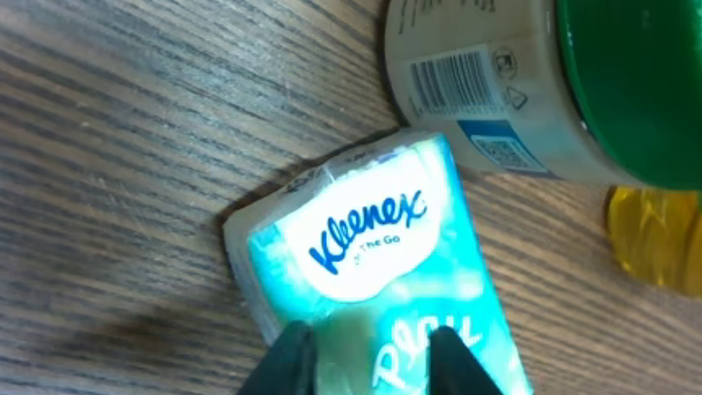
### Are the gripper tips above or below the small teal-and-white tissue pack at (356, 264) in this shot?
below

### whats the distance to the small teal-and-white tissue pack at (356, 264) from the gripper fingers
1.8 cm

